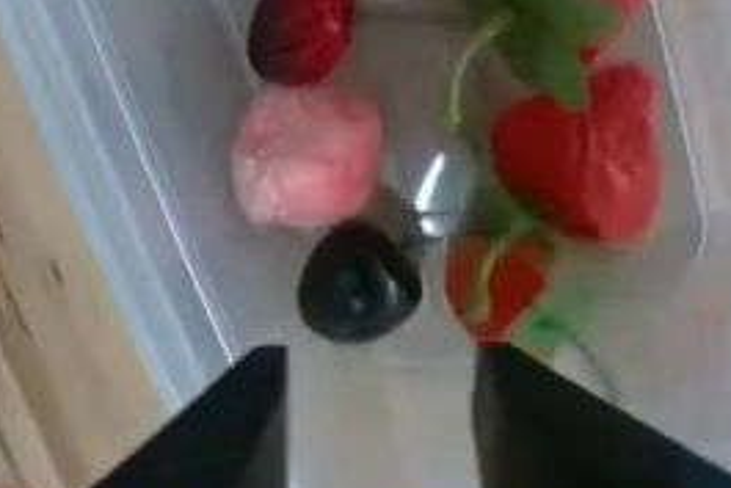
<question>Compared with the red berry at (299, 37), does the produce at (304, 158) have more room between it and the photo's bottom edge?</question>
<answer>no</answer>
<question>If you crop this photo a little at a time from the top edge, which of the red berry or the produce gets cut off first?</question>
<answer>the red berry</answer>
